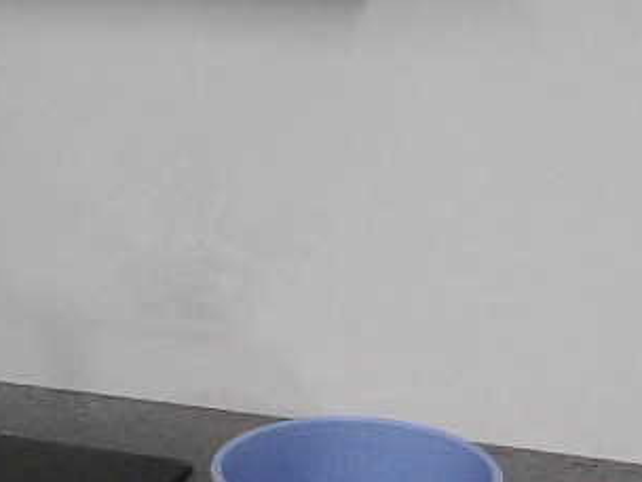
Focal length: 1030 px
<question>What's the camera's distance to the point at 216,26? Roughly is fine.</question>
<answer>24 in.</answer>
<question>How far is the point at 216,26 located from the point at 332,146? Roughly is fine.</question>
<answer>About 4 in.</answer>
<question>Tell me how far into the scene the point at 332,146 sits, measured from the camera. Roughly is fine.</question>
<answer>24 in or so.</answer>
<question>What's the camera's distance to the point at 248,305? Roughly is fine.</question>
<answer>Around 25 in.</answer>
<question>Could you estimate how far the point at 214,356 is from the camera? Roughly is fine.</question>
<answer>It's about 26 in away.</answer>
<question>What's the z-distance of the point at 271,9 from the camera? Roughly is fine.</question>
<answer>Maybe 24 in.</answer>
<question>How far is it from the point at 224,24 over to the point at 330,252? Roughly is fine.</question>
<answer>~6 in</answer>
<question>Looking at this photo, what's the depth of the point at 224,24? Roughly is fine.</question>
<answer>The depth is 24 in.</answer>
